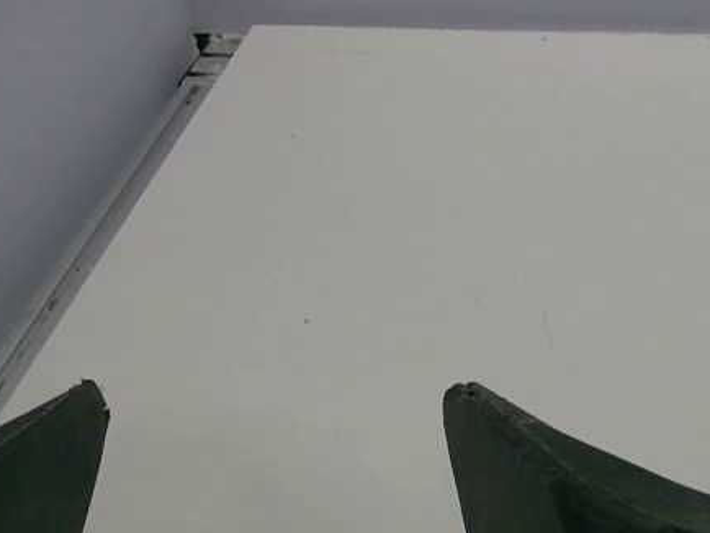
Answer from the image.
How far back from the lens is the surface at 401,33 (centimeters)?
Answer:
Maybe 52.1 centimeters.
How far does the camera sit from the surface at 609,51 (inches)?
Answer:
About 18.8 inches.
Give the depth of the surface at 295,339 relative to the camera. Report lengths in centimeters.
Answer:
It's about 33.0 centimeters away.
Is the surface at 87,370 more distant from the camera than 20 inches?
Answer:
No
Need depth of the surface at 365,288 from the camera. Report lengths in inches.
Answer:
About 13.7 inches.
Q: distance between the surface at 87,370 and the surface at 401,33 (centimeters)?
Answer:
roughly 35.4 centimeters
